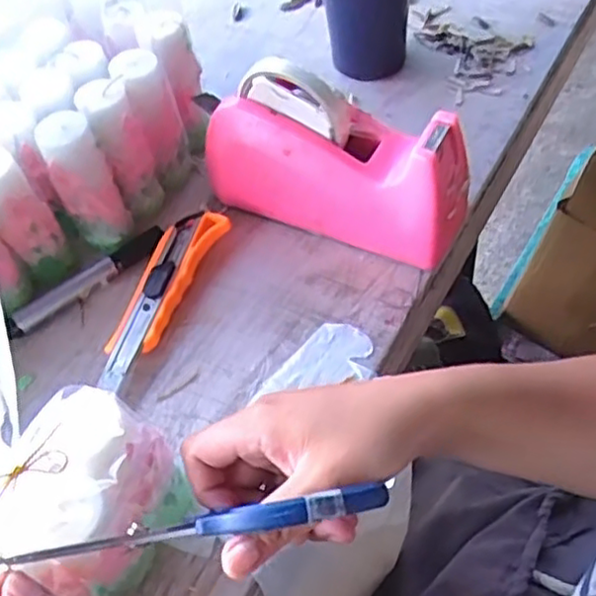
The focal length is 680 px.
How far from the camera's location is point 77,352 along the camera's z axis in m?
0.493

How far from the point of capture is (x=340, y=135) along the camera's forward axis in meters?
0.477

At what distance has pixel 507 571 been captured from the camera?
0.510 meters

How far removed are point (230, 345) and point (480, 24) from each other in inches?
16.66

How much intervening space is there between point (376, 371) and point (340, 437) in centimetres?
16.5

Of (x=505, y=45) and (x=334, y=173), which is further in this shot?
(x=505, y=45)

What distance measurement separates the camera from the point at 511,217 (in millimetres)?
1509

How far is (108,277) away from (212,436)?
23.7cm

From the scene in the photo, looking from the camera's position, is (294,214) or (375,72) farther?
(375,72)

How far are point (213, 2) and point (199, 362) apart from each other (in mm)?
456

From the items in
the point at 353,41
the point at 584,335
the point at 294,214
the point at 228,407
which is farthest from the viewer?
the point at 584,335

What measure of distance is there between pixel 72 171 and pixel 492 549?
0.430m

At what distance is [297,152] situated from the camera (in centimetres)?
48.0

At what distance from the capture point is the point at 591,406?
1.152 feet

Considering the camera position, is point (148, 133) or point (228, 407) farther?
point (148, 133)

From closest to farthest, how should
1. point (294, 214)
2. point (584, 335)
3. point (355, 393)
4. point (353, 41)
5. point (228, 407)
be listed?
point (355, 393), point (228, 407), point (294, 214), point (353, 41), point (584, 335)

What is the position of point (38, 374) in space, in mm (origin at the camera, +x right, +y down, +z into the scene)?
(-184, 54, 485)

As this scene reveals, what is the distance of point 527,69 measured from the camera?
636mm

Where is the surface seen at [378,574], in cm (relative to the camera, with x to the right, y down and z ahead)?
(6.1, 21.2, 50.8)

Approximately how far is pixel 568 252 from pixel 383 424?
1.893 feet

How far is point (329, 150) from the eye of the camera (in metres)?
0.480

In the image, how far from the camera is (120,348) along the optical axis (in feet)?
1.544

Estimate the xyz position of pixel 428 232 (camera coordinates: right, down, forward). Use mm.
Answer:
(90, -44, 470)
